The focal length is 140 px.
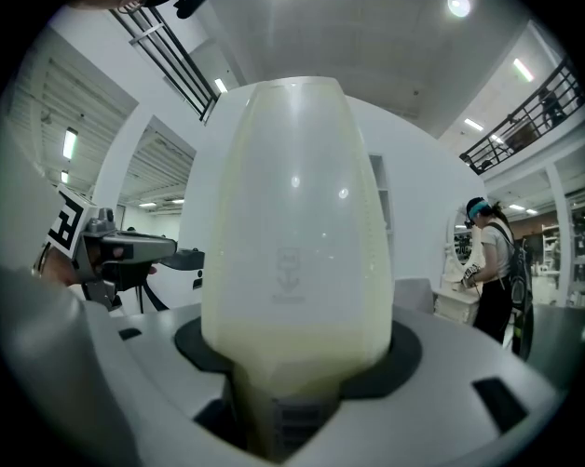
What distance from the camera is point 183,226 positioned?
1443mm

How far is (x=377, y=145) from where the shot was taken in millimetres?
1135

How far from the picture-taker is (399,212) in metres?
1.037

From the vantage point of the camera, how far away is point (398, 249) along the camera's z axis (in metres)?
0.997

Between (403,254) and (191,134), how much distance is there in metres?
2.745

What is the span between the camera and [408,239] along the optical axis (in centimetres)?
99.1

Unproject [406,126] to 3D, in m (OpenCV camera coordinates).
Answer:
(1.337, -1.244, 1.106)

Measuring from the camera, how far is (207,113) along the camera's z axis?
1665mm

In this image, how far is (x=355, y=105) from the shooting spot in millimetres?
1235

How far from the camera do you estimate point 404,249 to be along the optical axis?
0.985 meters

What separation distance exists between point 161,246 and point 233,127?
79.39 inches

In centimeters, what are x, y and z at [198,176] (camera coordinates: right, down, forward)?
(-117.2, -70.8, 148.9)

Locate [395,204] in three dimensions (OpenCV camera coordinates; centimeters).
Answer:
(89.9, -25.0, 105.2)

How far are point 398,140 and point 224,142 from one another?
2.033 meters

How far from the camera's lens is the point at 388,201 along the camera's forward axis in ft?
2.813
